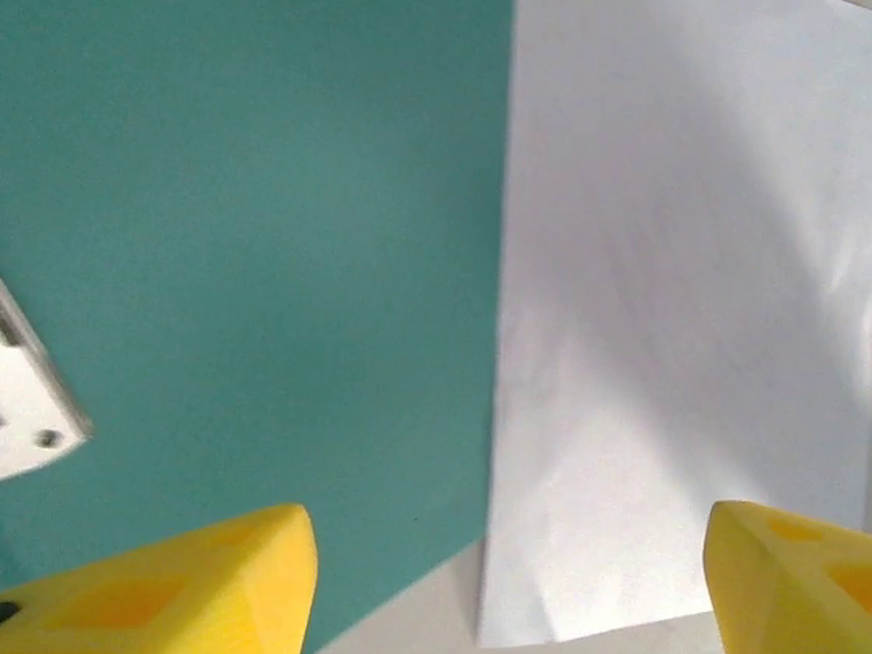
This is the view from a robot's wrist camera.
[INFO] side shift to align with the green folder seen at (254, 123): Left 8.5 cm
[INFO] TCP to the paper seen at (696, 144) along tool axis: 20.8 cm
[INFO] left/right shift for the paper seen at (696, 144): Right 8.5 cm
